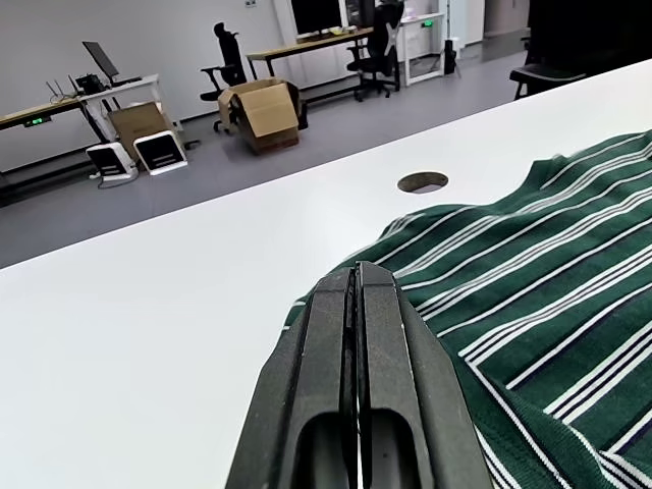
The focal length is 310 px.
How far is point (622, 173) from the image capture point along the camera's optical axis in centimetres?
28.4

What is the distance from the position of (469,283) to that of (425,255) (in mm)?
41

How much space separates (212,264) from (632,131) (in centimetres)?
50.0

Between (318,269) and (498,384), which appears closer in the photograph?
(498,384)

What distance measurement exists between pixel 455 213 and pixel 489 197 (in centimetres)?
7.3

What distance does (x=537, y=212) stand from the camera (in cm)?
25.9

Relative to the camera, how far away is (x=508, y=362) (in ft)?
0.533

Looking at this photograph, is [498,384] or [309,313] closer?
[309,313]

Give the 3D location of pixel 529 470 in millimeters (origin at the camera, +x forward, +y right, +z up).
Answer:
(128, 80, -86)

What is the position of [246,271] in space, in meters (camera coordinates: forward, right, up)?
(0.283, -0.083, -0.008)

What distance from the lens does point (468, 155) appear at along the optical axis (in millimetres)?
387

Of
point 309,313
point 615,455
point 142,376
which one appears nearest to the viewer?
point 309,313

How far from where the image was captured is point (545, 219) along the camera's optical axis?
250 mm

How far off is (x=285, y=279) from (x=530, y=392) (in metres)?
0.186

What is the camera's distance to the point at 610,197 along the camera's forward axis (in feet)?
0.867

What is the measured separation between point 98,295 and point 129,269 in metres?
0.037

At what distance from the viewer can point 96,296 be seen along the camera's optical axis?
0.949ft

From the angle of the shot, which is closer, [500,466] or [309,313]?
[309,313]

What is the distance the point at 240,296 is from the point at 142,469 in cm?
12.6

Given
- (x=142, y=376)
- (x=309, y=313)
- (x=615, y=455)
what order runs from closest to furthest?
1. (x=309, y=313)
2. (x=615, y=455)
3. (x=142, y=376)

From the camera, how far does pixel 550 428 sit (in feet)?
0.441

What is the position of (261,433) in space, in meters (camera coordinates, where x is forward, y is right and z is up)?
(0.053, -0.013, -0.029)

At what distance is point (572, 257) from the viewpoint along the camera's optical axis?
0.215 metres
